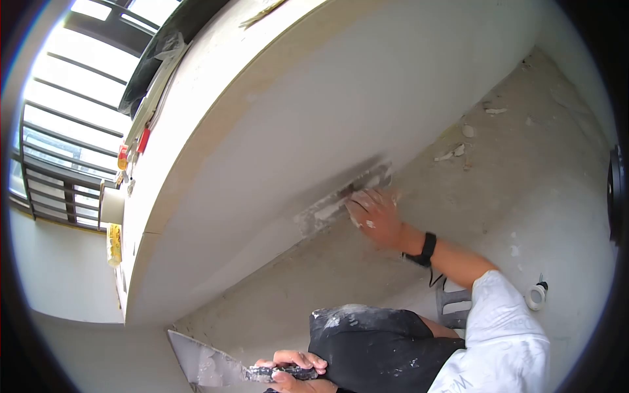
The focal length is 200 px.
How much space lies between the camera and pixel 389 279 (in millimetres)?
544

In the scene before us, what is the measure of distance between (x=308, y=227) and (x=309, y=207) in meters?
0.049

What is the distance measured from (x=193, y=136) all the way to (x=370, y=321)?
31.5cm

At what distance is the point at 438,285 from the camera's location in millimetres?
445

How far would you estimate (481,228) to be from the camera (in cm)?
43.0

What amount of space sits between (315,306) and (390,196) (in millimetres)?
519

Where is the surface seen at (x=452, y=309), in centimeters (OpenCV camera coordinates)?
(36.3, 30.3, 37.9)

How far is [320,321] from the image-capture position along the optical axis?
27.4 cm

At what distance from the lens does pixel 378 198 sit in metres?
0.350

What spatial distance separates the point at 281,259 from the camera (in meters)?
0.735

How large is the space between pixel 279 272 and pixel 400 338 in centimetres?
58.3

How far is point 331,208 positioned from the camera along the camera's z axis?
0.396m

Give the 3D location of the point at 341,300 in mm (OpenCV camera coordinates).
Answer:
(85, 355, 608)

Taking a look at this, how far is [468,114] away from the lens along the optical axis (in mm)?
472

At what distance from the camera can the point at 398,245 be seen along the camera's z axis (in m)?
0.360

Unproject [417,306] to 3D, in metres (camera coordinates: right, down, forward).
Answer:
(0.309, 0.338, 0.488)
